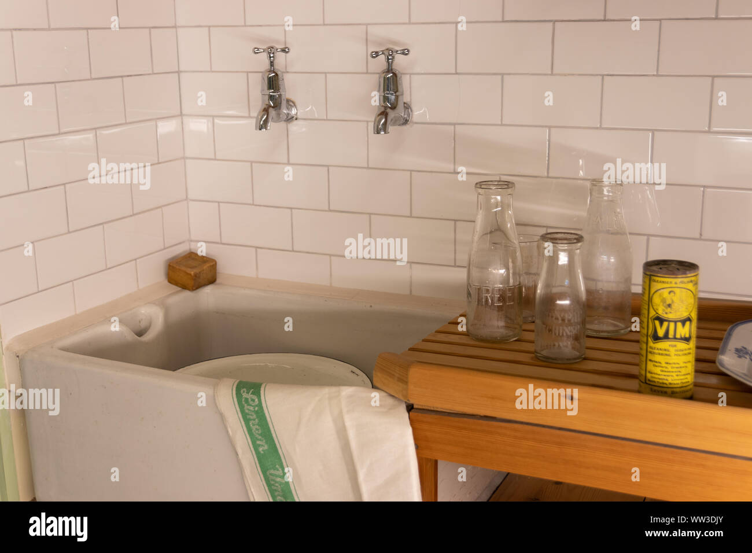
Question: Which of the clear glass bottle at pixel (494, 266) and the cleaning powder tin at pixel (668, 327) is the physically bigger object? Tell me briefly.
Answer: The clear glass bottle, I'd say.

Question: Is the cleaning powder tin at pixel (668, 327) more than 0.03 metres wide, edge to edge?
Answer: yes

Question: Compared to 0.17 metres, is the wooden soap block at pixel (192, 271) wider?
Answer: no

Question: Measure the white ceramic butler sink at pixel (165, 400) to the white ceramic dish at pixel (282, 370), straight line. Tell me briefly.
Answer: About 0.34 metres.

Question: How wide is the clear glass bottle at pixel (494, 266) from the gripper's point of view? Tell me briefly.
Answer: Approximately 0.07 metres.

